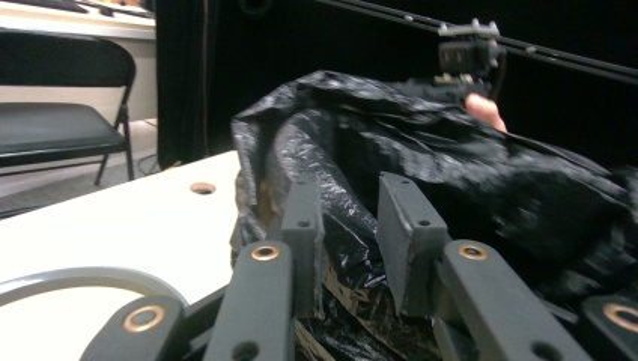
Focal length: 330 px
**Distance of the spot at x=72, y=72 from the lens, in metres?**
1.002 metres

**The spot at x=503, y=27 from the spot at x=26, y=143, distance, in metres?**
1.557 metres

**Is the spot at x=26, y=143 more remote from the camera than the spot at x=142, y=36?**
nope

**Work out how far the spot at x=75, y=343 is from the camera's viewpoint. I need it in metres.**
0.312 metres

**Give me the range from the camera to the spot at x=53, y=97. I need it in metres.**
1.359 metres

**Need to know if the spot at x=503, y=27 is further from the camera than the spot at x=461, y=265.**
yep

